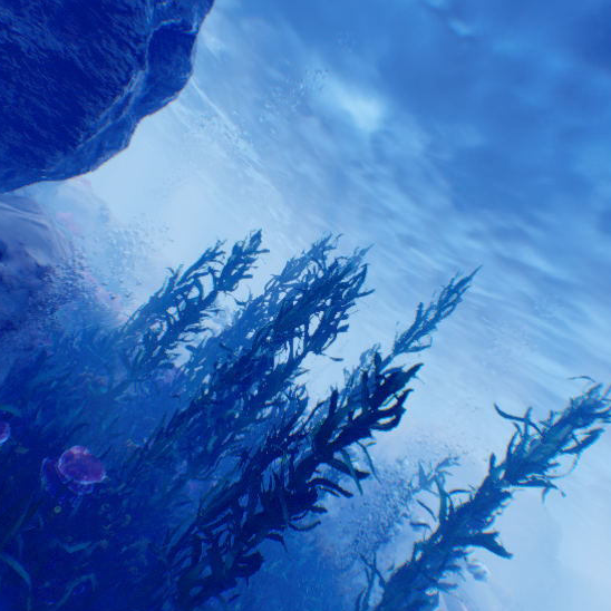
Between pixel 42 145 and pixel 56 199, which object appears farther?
pixel 56 199

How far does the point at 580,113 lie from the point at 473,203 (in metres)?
4.70

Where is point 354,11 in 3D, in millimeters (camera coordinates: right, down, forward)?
(1316, -8111, 9846)

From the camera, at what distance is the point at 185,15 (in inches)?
227

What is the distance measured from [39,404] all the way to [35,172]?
4420 mm

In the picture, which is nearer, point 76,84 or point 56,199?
point 76,84

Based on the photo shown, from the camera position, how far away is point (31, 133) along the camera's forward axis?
577 cm

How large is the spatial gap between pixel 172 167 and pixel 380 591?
58.2 meters

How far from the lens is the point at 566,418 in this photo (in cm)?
635

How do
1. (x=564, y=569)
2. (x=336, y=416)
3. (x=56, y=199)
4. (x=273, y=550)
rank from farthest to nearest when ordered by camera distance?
(x=564, y=569) > (x=56, y=199) > (x=273, y=550) > (x=336, y=416)

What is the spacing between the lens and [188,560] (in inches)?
271

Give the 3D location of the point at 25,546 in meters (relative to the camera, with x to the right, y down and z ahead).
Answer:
(-3.75, 3.22, 4.60)

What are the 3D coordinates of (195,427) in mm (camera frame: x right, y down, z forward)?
(-2144, 2365, 6843)

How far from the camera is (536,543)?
103 ft

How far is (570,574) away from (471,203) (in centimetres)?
4362

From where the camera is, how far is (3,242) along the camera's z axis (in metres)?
5.45

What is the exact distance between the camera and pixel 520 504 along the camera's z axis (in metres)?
32.0

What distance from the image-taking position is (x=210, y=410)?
5.84 m

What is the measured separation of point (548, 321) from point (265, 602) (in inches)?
560

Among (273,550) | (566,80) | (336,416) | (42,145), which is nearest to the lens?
(336,416)

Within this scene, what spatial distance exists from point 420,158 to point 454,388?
93.4ft

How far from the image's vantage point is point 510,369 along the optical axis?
2194 centimetres

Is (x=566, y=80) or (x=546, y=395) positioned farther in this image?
(x=546, y=395)
